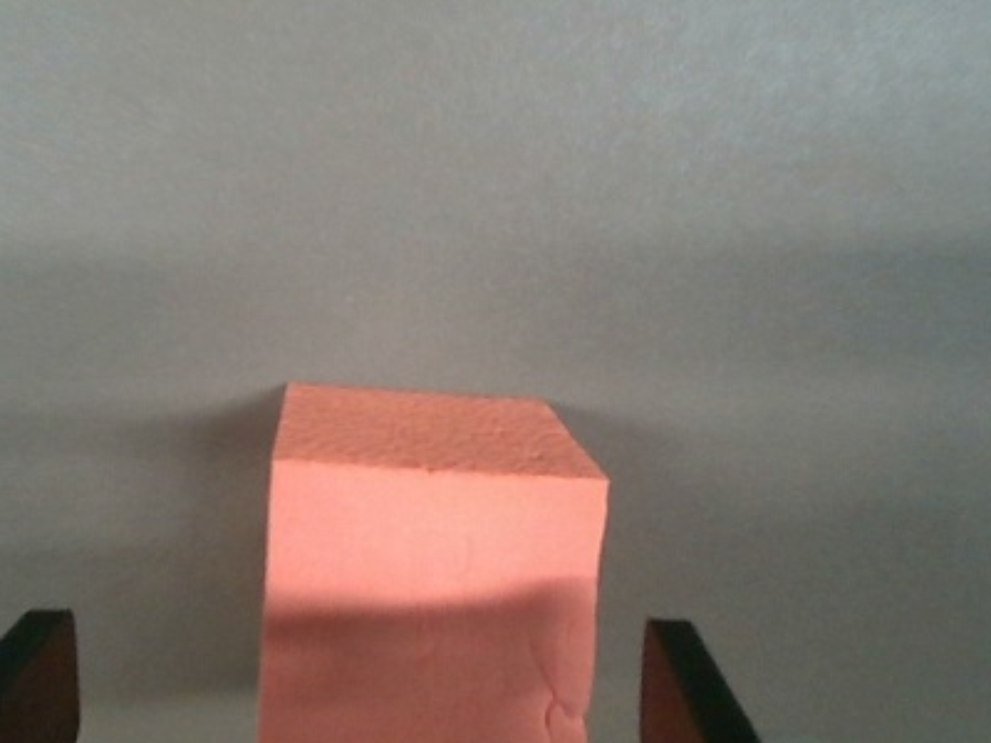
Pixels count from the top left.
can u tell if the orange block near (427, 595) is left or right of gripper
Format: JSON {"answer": "right"}
